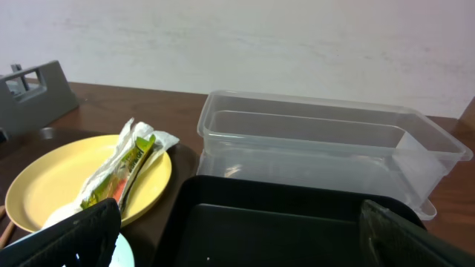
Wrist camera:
Which is the shorter reach from the fingertips, the black tray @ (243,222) or the yellow plate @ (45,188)?
=> the black tray
